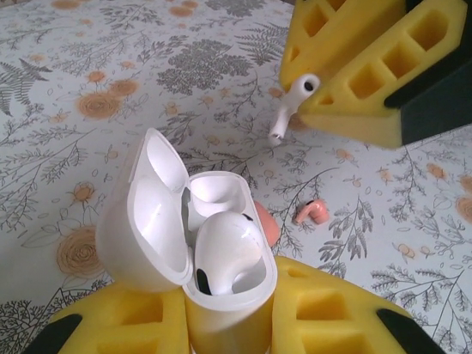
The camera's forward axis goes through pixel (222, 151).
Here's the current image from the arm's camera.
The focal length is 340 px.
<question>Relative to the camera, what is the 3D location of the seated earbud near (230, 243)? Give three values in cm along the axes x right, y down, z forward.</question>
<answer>[0.2, 1.9, 7.0]</answer>
